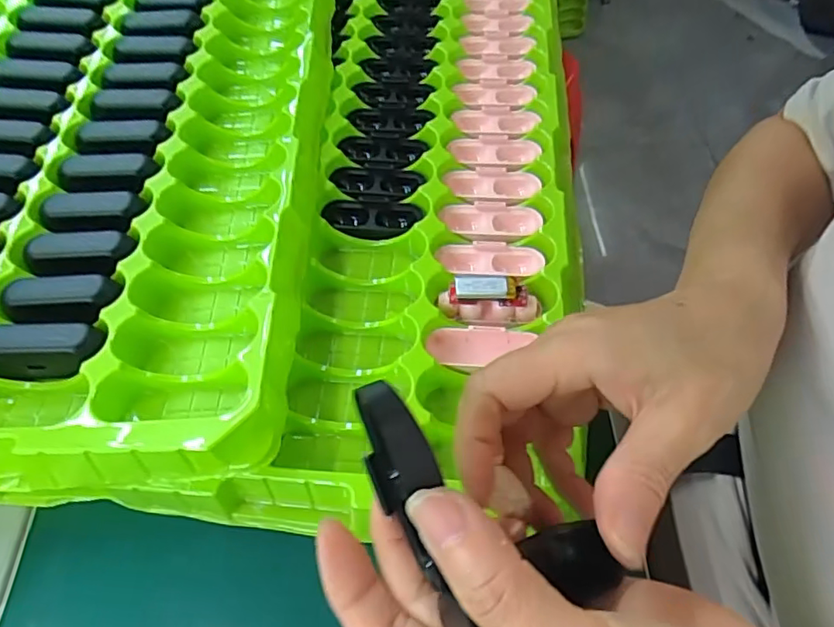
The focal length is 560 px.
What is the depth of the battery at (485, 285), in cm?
31.3
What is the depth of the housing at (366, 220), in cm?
36.6
